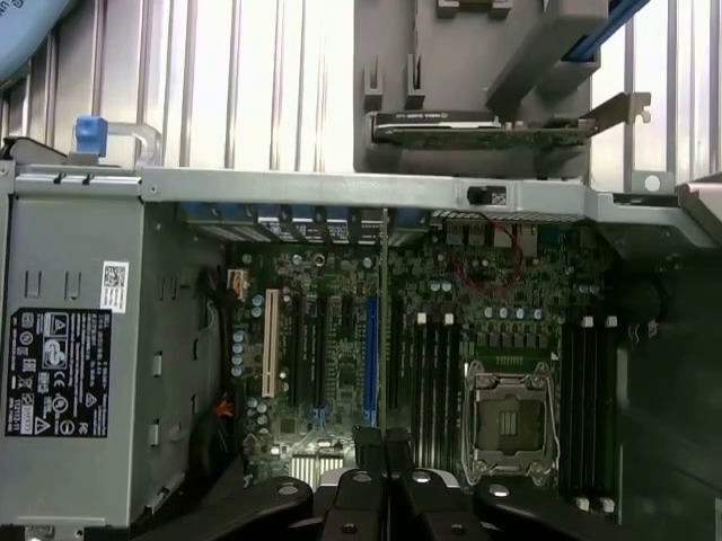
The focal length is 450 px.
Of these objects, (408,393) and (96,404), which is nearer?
(96,404)

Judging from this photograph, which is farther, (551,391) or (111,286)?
(551,391)

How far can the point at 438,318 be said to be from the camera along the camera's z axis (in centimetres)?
35.4

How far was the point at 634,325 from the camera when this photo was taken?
1.154 feet

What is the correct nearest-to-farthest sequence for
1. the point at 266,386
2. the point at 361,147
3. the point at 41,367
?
the point at 41,367
the point at 266,386
the point at 361,147

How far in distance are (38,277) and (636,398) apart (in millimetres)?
412

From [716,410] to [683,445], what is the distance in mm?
43

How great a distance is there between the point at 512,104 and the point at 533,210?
0.685 feet

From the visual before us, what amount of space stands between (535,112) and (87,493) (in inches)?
16.67

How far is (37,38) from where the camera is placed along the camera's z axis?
0.36m

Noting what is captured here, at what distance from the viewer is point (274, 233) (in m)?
0.31

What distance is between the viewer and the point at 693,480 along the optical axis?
287 millimetres

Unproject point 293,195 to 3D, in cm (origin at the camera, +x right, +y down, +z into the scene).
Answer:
(-3.3, -4.0, 22.0)

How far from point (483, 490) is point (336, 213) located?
0.18 m

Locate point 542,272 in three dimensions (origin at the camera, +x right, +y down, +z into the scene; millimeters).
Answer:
(153, -3, 374)

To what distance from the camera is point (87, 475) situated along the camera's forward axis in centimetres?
21.9

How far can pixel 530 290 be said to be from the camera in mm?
373

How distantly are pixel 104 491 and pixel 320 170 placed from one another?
0.28m

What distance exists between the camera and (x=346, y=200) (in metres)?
0.22

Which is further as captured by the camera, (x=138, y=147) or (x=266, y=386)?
(x=138, y=147)

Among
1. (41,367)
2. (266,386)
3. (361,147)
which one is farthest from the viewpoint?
(361,147)

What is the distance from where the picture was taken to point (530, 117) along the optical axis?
39.2 cm

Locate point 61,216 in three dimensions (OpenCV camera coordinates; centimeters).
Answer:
(-15.0, -3.0, 22.1)
